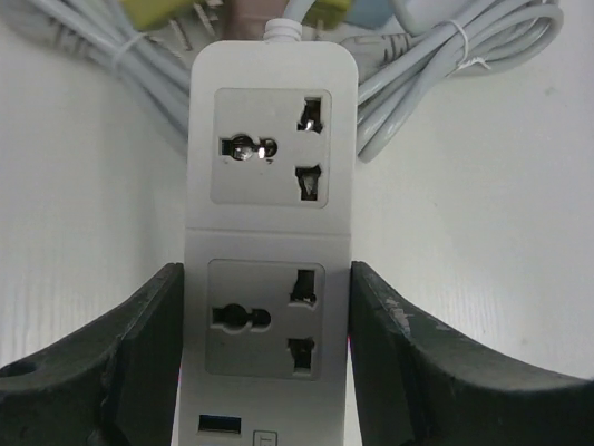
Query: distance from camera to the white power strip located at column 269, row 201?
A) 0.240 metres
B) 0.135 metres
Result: B)
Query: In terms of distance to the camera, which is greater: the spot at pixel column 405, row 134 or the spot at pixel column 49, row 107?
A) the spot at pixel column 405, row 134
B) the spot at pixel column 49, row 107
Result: A)
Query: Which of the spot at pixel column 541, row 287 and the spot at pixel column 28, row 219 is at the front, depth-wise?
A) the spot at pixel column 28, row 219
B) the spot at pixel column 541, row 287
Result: A)
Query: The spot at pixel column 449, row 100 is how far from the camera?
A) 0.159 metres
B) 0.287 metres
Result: B)
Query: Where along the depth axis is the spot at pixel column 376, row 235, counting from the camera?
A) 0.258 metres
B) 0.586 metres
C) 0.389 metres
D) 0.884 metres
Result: A)
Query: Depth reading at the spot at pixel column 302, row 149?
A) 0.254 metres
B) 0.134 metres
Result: B)
